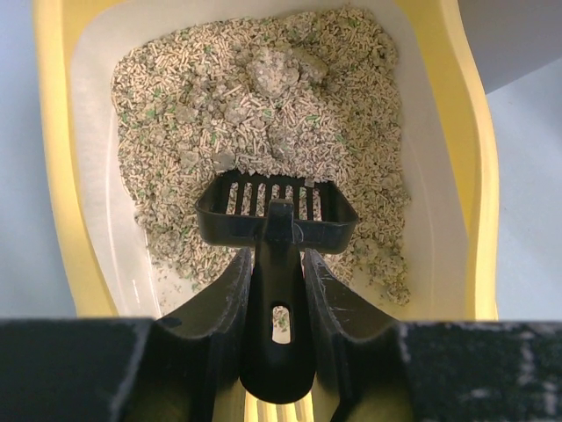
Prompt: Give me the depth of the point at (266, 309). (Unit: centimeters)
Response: About 11.1 cm

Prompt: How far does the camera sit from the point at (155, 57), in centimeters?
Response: About 27.8 cm

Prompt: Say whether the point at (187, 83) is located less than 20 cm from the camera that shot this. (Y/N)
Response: N

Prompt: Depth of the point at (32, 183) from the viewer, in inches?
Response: About 11.6 in

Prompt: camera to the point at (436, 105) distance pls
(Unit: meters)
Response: About 0.252 m

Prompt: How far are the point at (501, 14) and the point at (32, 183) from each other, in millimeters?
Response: About 382 mm

